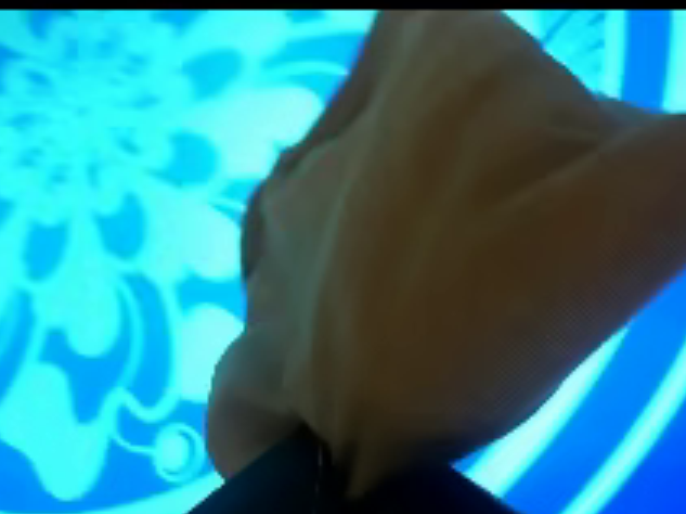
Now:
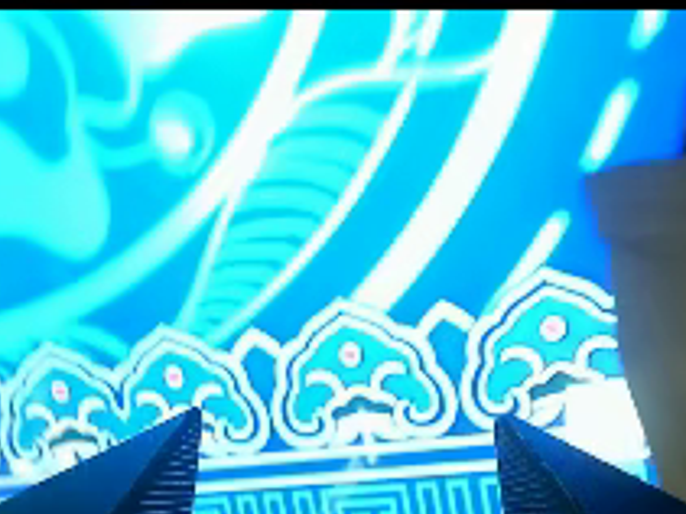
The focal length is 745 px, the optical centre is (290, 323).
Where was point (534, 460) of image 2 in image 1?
on the gripper
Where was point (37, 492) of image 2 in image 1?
on the gripper
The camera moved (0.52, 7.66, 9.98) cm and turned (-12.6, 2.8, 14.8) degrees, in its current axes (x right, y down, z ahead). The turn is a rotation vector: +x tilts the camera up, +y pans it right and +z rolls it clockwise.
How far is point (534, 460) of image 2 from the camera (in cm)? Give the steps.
In image 1: it moves with the camera, so can't triangulate
Estimated depth ≈ 14.5 cm
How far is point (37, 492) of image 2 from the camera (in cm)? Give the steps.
In image 1: it moves with the camera, so can't triangulate
Estimated depth ≈ 12.1 cm
